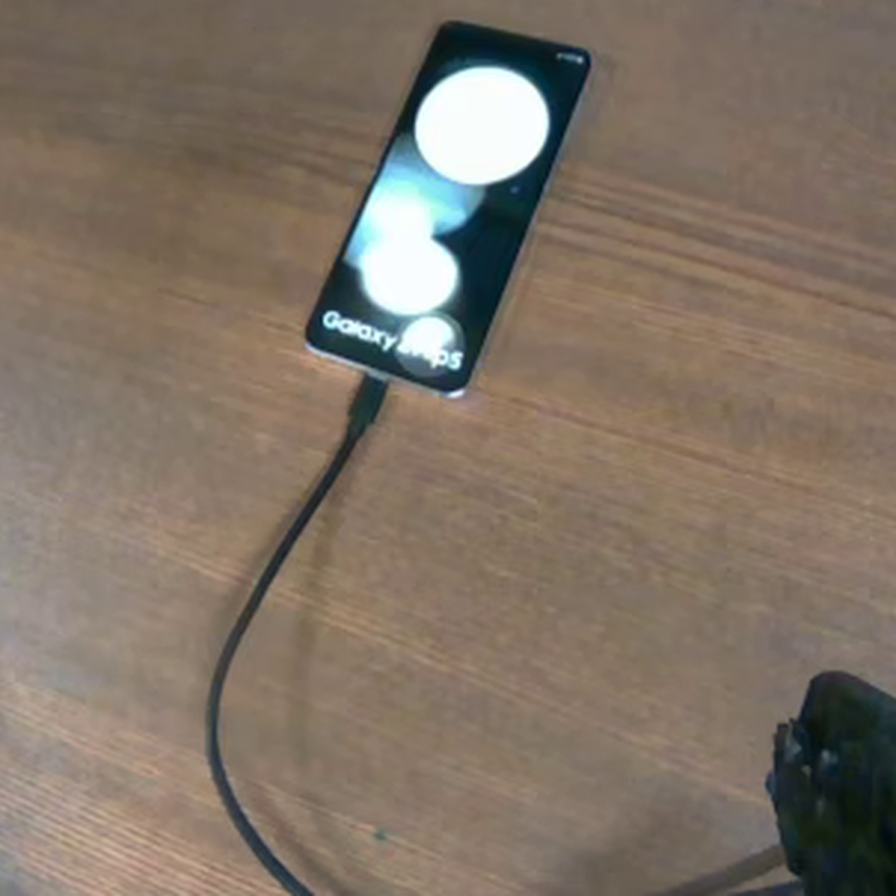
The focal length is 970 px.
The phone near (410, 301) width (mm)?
70
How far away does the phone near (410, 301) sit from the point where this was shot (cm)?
39.7
